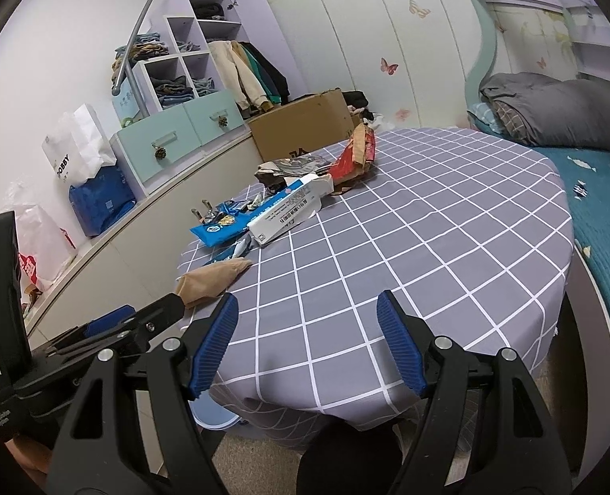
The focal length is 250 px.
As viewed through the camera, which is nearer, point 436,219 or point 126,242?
point 436,219

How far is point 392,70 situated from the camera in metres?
1.25

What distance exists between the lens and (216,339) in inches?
3.40

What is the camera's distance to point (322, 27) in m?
1.17

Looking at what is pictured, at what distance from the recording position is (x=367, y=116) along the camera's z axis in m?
1.39

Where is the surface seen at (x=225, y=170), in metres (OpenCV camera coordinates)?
(-0.360, -0.344, 1.032)

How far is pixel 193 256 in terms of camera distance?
1.117 ft

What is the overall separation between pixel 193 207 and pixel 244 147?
458 millimetres

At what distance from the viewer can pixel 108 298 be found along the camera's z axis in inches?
21.90

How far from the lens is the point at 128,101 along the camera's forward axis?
31.59 inches

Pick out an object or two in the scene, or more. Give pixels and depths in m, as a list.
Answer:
- slim blue sachet (233,251): 0.279 m
- grey checked cloth (445,233): 0.190 m
- blue snack bag (220,231): 0.323 m
- tan paper bag (211,279): 0.226 m
- red wrapper (356,156): 0.294 m
- light blue bin (213,416): 0.658 m

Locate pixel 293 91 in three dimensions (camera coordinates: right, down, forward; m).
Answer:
(-0.087, -1.116, 1.500)

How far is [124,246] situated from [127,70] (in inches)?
31.04

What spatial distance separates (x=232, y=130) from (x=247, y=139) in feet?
0.41

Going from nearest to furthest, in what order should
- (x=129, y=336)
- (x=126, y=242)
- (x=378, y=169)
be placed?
(x=129, y=336) < (x=378, y=169) < (x=126, y=242)

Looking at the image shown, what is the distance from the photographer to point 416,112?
1386mm

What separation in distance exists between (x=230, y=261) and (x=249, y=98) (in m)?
1.30

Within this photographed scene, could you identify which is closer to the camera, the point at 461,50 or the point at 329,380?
the point at 329,380
